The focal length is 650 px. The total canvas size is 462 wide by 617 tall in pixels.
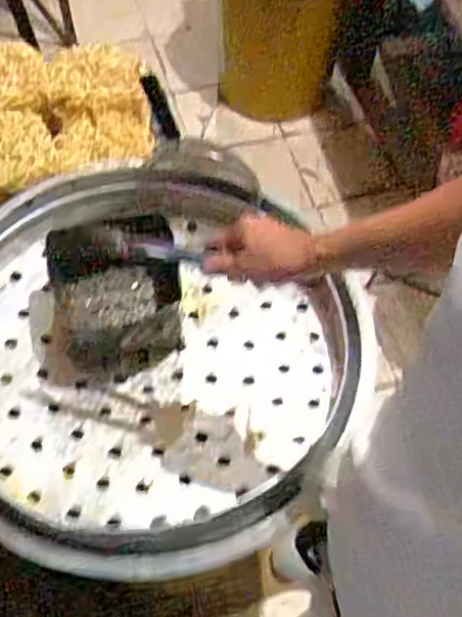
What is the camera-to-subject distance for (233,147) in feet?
7.17

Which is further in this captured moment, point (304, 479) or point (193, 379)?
point (193, 379)

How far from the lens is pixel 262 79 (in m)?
2.15

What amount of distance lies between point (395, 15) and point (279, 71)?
442 millimetres

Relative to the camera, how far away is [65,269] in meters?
1.03

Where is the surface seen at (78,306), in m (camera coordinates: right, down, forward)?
(-0.239, -0.003, 1.013)

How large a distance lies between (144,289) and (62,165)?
0.981 feet

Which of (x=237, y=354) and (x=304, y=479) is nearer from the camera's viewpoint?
(x=304, y=479)

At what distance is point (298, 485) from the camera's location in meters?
0.83

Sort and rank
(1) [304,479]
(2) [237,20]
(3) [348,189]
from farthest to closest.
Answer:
1. (3) [348,189]
2. (2) [237,20]
3. (1) [304,479]

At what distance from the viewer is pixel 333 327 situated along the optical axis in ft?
3.33

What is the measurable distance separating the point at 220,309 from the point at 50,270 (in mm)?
276

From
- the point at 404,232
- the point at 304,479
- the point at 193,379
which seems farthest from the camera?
the point at 193,379

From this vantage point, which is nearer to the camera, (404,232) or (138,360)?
(404,232)

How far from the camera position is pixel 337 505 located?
633 mm

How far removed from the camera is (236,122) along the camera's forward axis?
2195 mm

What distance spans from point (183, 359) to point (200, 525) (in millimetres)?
273

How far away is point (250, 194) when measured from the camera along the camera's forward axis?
3.635 ft

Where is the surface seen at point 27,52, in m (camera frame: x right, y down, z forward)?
(-0.383, -0.480, 1.225)

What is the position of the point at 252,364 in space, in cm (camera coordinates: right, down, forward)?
(3.3, 8.5, 98.7)

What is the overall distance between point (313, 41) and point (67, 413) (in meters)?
1.68

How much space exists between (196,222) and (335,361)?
327 millimetres

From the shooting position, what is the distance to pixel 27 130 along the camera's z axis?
115.7 cm
